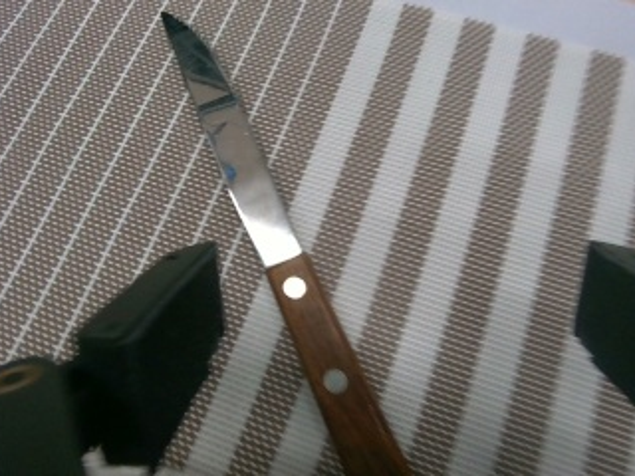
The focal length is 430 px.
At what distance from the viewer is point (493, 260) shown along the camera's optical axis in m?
0.126

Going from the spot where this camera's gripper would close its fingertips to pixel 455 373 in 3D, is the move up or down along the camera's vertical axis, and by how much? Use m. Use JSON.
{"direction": "down", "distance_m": 0.032}

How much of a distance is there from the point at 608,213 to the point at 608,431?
0.063 m

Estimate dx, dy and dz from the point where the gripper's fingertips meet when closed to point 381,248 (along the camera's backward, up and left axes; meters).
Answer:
(-0.020, 0.003, 0.000)

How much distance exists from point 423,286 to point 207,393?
0.229 feet

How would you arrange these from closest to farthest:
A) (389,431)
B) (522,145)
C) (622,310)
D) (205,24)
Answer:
(622,310) < (389,431) < (522,145) < (205,24)

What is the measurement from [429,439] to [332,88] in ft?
0.377

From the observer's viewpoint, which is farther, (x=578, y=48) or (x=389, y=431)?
(x=578, y=48)

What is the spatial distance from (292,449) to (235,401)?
0.82 inches

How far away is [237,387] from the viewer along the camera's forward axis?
0.126 m

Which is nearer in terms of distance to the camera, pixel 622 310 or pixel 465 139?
pixel 622 310

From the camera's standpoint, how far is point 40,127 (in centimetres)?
15.9

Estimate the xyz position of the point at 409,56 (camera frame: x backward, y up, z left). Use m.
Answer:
(-0.148, 0.064, -0.033)

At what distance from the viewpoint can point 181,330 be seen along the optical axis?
0.249 feet

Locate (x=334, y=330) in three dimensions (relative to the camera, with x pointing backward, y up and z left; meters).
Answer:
(-0.121, -0.026, -0.005)

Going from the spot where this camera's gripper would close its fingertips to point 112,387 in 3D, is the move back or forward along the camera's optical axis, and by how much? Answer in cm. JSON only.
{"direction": "back", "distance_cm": 4.8}

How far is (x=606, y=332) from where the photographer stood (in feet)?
0.259

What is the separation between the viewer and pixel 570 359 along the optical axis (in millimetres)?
116

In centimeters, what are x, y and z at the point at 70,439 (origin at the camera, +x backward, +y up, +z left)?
(-5.0, -2.2, 2.7)

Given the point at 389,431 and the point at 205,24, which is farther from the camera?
the point at 205,24

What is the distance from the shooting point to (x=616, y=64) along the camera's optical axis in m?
0.137

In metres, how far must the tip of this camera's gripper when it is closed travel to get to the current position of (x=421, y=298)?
0.022

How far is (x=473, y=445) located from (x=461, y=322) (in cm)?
3.3

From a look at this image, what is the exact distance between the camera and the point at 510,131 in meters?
0.136

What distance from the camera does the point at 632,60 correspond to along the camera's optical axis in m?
0.137

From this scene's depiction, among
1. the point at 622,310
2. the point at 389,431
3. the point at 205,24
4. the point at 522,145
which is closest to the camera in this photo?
the point at 622,310

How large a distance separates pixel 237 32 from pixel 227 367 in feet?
0.386
